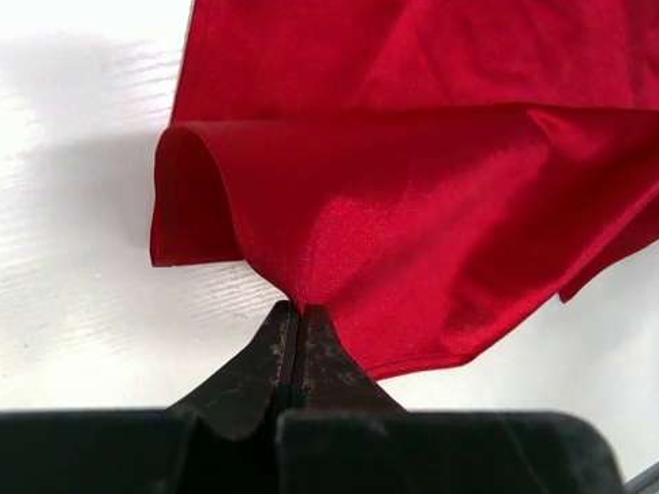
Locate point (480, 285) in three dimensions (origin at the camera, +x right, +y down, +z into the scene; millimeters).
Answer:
(90, 23, 318)

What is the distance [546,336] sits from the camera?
388mm

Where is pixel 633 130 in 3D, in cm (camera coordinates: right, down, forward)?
(20.2, -7.7, 35.5)

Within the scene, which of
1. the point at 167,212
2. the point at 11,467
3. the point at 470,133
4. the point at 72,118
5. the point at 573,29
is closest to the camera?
the point at 11,467

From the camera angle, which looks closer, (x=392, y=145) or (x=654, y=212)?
(x=392, y=145)

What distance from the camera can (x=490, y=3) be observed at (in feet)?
0.99

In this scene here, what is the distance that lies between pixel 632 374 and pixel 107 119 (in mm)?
447

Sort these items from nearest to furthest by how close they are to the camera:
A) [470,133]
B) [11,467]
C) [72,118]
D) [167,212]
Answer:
[11,467] → [72,118] → [167,212] → [470,133]

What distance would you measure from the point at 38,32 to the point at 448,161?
7.69 inches

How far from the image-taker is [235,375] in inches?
3.58

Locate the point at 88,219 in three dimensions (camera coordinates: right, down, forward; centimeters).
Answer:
(-10.5, -1.2, 23.0)

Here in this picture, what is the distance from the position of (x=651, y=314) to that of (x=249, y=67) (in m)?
0.39

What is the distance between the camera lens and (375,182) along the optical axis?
0.26m

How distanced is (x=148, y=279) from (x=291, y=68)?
0.12 m

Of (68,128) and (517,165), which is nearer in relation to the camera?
(68,128)

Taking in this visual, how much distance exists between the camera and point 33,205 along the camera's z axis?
0.22m

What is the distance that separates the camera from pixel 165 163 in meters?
0.23

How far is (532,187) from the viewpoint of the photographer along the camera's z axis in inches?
12.81

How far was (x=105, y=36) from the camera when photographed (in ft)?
0.71

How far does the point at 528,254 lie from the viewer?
1.069 ft

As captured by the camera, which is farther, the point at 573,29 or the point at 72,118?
the point at 573,29

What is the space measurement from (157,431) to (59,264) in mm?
221

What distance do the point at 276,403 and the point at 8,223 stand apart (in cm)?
18.7
